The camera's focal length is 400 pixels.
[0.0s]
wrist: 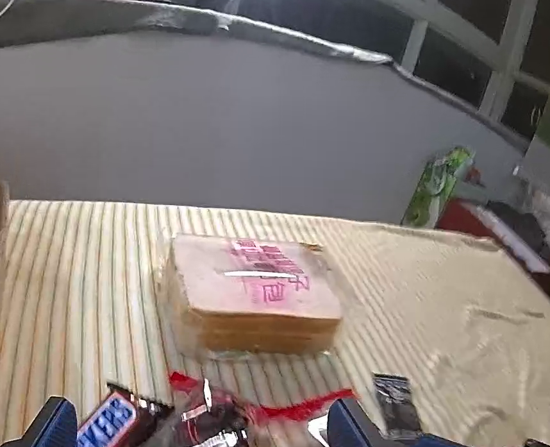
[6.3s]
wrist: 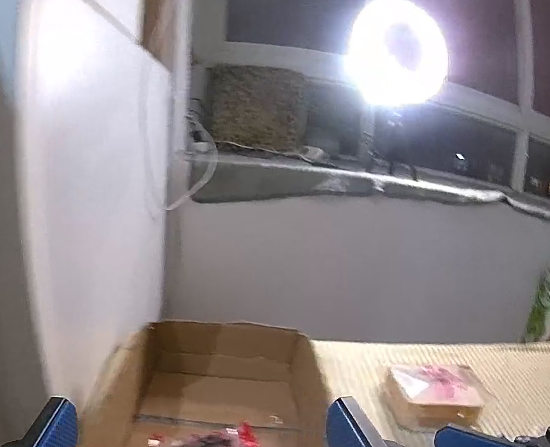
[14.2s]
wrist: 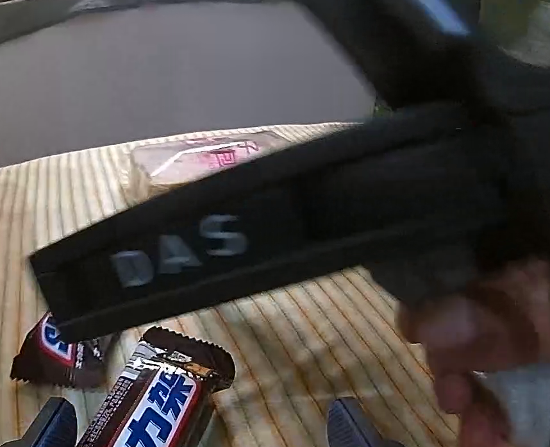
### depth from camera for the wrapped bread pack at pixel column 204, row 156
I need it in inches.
Depth: 9.7 inches.

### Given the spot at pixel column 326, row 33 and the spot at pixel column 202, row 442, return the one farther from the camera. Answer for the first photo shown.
The spot at pixel column 326, row 33 is farther.

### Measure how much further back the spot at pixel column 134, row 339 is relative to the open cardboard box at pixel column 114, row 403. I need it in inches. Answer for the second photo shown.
Approximately 2.9 inches.

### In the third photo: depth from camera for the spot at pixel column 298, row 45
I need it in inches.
Somewhere near 33.8 inches.

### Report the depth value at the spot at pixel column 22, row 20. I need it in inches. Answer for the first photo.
It's 19.7 inches away.

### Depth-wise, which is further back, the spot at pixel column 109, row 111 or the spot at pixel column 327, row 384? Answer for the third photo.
The more distant is the spot at pixel column 109, row 111.

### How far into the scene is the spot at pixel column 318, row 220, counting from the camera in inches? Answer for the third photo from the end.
Roughly 15.8 inches.

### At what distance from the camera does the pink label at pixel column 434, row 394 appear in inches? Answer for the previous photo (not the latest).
It's about 13.7 inches away.

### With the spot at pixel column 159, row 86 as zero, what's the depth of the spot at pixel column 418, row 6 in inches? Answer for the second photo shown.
About 33.8 inches.

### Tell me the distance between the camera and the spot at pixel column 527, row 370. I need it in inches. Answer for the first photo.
That's 11.7 inches.

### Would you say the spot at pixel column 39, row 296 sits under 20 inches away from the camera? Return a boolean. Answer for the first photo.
true

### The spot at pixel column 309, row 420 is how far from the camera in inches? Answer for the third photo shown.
That's 5.1 inches.

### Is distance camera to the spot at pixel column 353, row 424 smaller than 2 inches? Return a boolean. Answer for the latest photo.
false

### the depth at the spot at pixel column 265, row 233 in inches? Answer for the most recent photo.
Around 2.5 inches.

